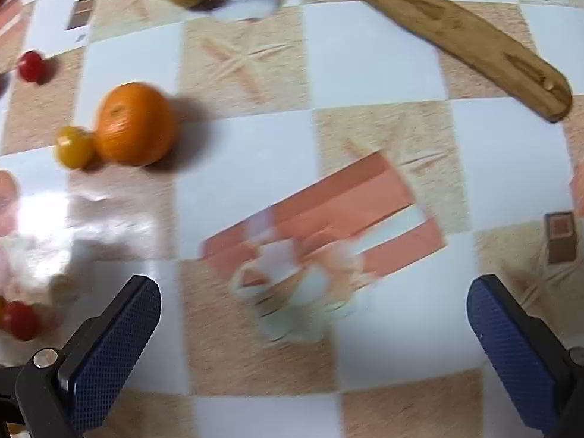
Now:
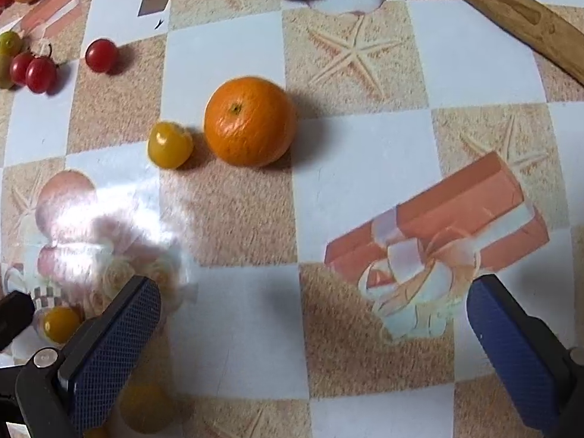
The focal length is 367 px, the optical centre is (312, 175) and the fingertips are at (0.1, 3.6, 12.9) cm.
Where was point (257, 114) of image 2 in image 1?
[134, 116]
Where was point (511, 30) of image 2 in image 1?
[410, 28]
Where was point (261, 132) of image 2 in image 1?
[137, 133]
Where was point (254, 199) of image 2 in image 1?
[141, 198]
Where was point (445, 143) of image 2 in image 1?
[325, 143]
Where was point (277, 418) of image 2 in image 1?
[164, 412]
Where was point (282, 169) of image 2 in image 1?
[166, 170]
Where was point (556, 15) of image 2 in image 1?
[465, 10]
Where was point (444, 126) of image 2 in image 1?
[325, 126]
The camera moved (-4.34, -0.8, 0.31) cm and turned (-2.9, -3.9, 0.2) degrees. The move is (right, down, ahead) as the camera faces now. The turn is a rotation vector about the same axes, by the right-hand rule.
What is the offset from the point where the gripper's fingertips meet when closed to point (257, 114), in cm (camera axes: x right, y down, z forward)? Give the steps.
Match in image 1: (134, 116)
Lens distortion: too large to triangulate
Depth ≈ 13.7 cm
Right of the camera = (x - centre x) * depth / focal length = (257 - 312) * 13.7 / 367 = -2.1 cm
Down from the camera = (y - centre y) * depth / focal length = (114 - 175) * 13.7 / 367 = -2.3 cm
From the fingertips = (right, down, depth) - fingertips = (-2.1, -2.3, 13.7) - (0.1, 3.6, 12.9) = (-2.2, -5.9, 0.8) cm
Between the fingers? no
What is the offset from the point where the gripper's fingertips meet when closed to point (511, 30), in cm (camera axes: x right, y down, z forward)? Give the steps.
Match in image 1: (410, 28)
Lens distortion: too large to triangulate
Depth ≈ 16.0 cm
Right of the camera ≈ 10.4 cm
Down from the camera ≈ -7.5 cm
From the fingertips = (right, down, depth) - fingertips = (10.4, -7.5, 16.0) - (0.1, 3.6, 12.9) = (10.3, -11.1, 3.1) cm
Between the fingers? no
